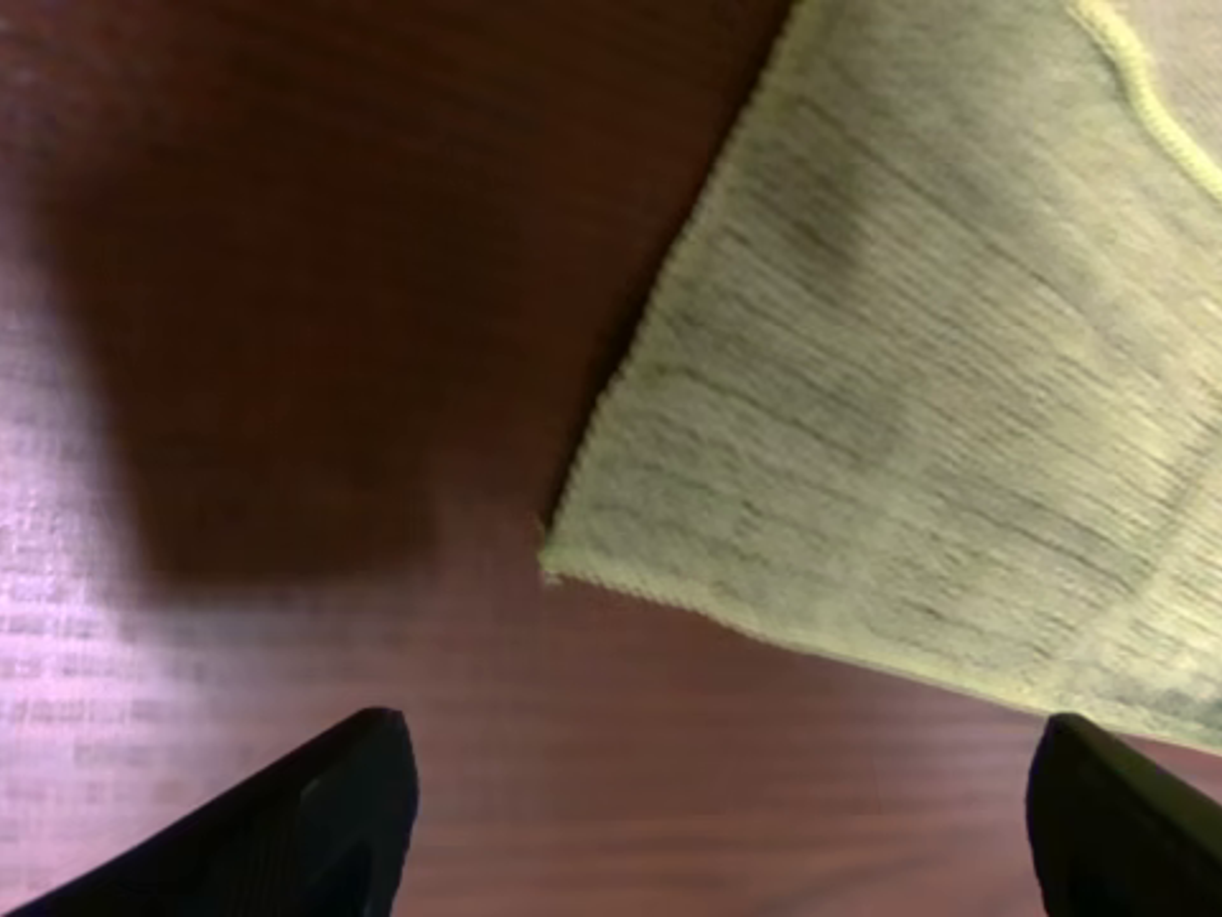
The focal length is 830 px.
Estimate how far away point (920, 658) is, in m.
0.184
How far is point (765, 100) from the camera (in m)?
0.123
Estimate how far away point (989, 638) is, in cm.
19.3
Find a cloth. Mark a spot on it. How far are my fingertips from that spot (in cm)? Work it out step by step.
Where the fingertips would meet: at (705, 753), depth ≈ 9.5 cm
Cloth: at (1009, 444), depth ≈ 17.4 cm
Ahead = object depth - fingertip depth = 17.4 - 9.5 = 7.9 cm
Right of the fingertips ≈ 6.3 cm
Down from the fingertips ≈ -3.7 cm
Total distance = sqrt(ahead^2 + right^2 + down^2) = sqrt(7.9^2 + 6.3^2 + (-3.7)^2) = 10.8 cm
